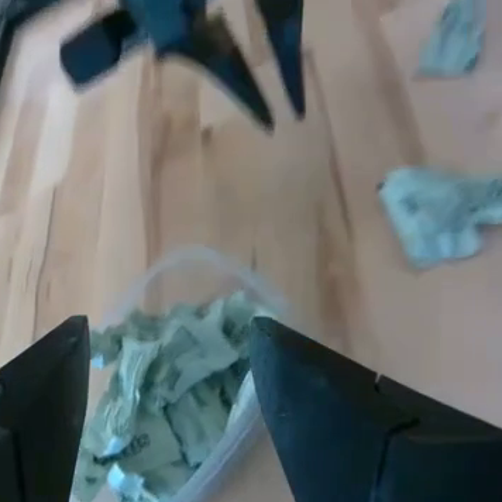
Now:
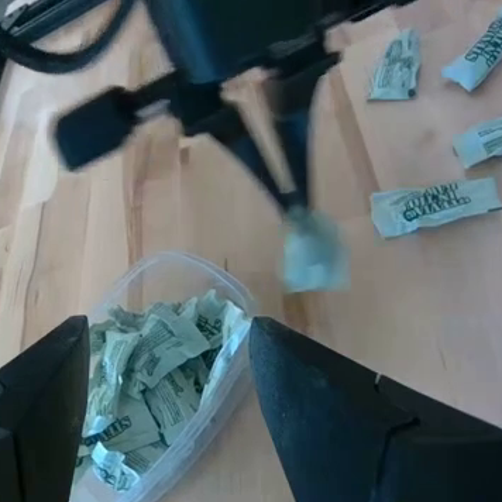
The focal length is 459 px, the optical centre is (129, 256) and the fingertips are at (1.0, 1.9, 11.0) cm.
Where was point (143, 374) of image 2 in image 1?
[163, 388]
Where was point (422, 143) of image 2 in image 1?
[485, 126]
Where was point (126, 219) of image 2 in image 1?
[143, 208]
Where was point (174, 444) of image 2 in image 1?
[199, 470]
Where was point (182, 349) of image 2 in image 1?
[207, 359]
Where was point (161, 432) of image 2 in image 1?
[183, 450]
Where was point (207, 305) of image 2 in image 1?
[235, 308]
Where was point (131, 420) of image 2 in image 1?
[150, 438]
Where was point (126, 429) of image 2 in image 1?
[144, 448]
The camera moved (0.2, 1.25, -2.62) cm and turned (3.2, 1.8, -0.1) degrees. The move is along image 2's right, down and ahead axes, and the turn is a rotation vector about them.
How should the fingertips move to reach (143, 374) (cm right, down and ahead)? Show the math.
In image 1: (163, 388)
Lens distortion: small
Without the rotation = (163, 388) rotated by (-3.2, -1.8, 0.1) degrees = (149, 416)
Shift in y = 416 - 374 = 42 px
Pixels from centre = 416 - 256 = 160 px
Depth = (focal length * move down - pixels from centre * move ahead) / shift = (459 * 1.25 - 160 * (-2.62)) / 42 = (573.75 - (-419.2)) / 42 = 992.95 / 42 = 23.6 cm
Right of the camera = (x - centre x) * depth / focal length = (143 - 129) * 23.6 / 459 = 0.7 cm
Down from the camera = (y - centre y) * depth / focal length = (374 - 256) * 23.6 / 459 = 6.1 cm
From the fingertips = (right, down, depth) - fingertips = (0.7, 6.1, 23.6) - (1.0, 1.9, 11.0) = (-0.3, 4.2, 12.6) cm
Would closing now pinch that exact spot? no
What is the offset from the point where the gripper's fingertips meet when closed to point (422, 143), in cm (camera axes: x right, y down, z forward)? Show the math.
In image 1: (485, 126)
Lens distortion: small
Without the rotation = (485, 126) rotated by (-3.2, -1.8, 0.1) degrees = (458, 157)
Shift in x = 458 - 422 = 36 px
Pixels from centre = 458 - 129 = 329 px
Depth = (focal length * move right - pixels from centre * move ahead) / shift = (459 * 0.2 - 329 * (-2.62)) / 36 = (91.8 - (-861.98)) / 36 = 953.78 / 36 = 26.5 cm
Right of the camera ≈ 17.1 cm
Down from the camera ≈ -6.7 cm
From the fingertips = (right, down, depth) - fingertips = (17.1, -6.7, 26.5) - (1.0, 1.9, 11.0) = (16.1, -8.6, 15.5) cm
Would closing now pinch that exact spot? no
